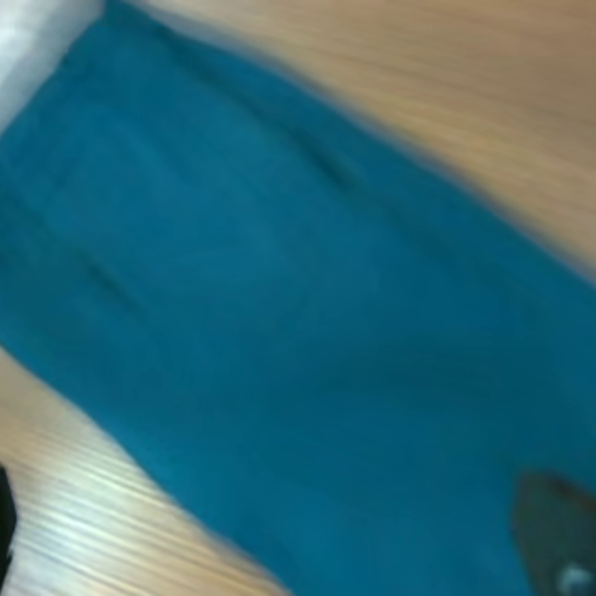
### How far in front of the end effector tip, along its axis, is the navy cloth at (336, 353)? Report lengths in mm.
roughly 217 mm

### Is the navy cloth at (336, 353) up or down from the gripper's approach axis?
down

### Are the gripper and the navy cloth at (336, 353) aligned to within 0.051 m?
no

